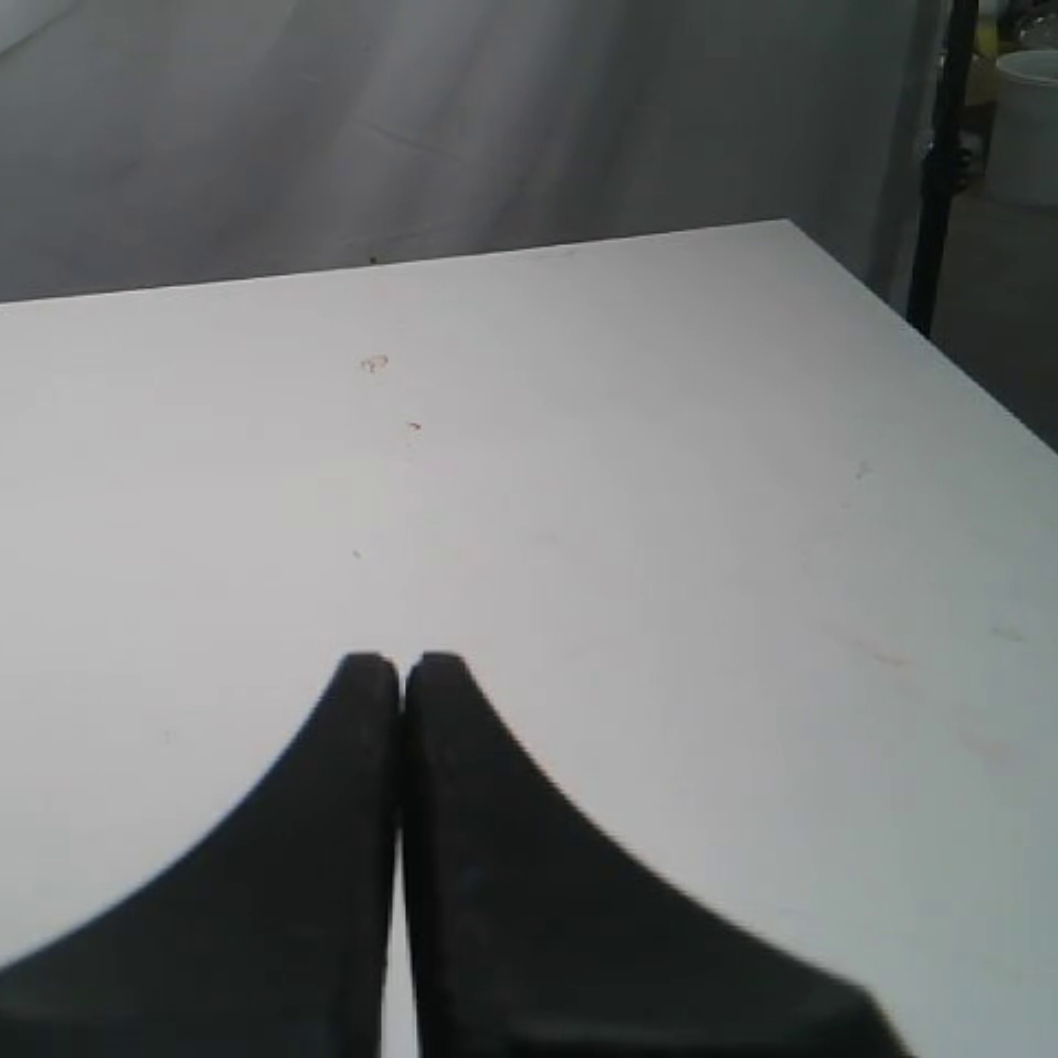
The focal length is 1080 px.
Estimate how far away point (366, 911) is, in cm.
6.7
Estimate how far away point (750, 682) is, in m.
0.36
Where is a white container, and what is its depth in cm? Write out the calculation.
Pixel: (1041, 142)
Edges: (1035, 203), (1050, 52)
Span in the image = √((1050 - 1035)² + (203 - 52)²) = 152 px
Physical span ≈ 34.1 cm
Depth = focal length × physical span / span in the image = 1080 × 34.1 / 152 = 242.3 cm
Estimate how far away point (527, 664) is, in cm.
37.9
